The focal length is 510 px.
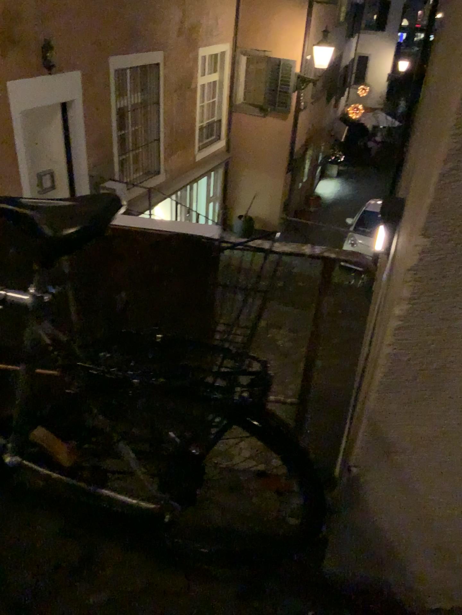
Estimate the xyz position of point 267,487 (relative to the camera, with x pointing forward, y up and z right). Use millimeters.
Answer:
(1505, -551, 109)

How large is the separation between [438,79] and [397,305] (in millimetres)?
440

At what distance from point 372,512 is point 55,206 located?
97cm

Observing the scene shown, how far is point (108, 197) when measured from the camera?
823 millimetres

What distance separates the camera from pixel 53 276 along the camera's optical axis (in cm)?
125

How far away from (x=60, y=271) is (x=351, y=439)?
31.1 inches

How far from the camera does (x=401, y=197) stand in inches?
71.9

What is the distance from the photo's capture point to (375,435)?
1.10 m

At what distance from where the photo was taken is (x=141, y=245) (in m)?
1.19

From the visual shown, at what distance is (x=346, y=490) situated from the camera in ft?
3.96

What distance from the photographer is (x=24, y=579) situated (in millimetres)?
1351

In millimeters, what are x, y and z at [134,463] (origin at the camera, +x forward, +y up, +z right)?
(1164, -371, -217)

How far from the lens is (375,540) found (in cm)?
125

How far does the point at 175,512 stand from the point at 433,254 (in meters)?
1.09

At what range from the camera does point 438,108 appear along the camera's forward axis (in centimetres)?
93

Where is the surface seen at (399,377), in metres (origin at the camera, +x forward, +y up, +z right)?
(1.00, -0.15, 0.33)
